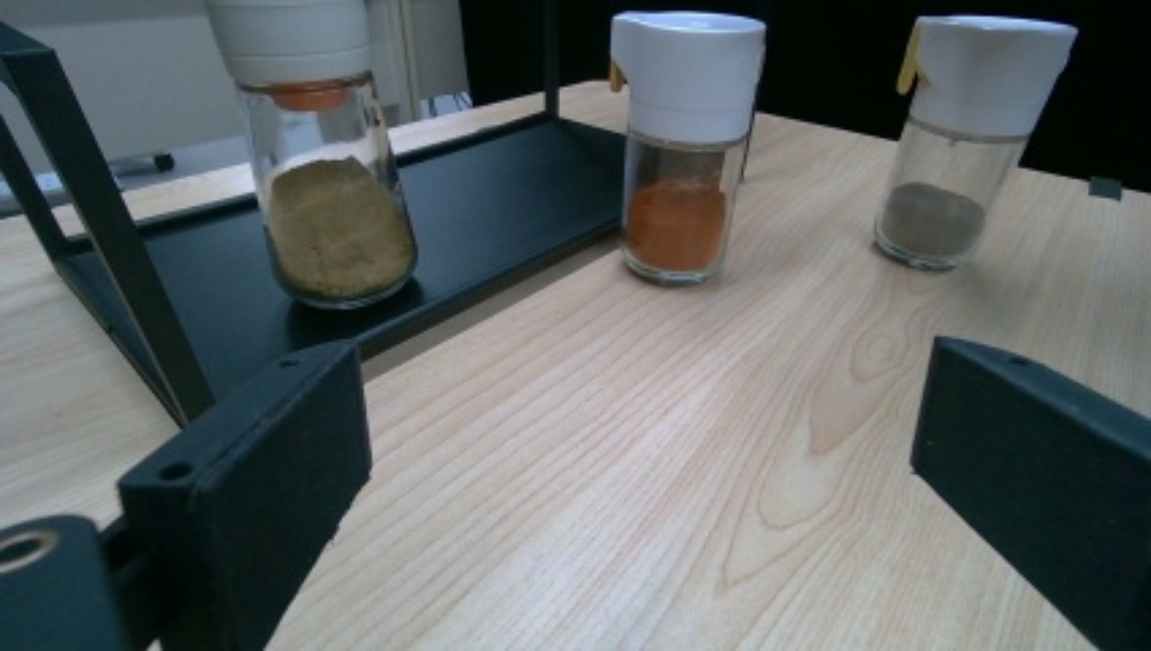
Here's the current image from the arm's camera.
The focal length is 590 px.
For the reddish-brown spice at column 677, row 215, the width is 5.0 cm.
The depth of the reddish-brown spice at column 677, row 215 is 30.3 cm.
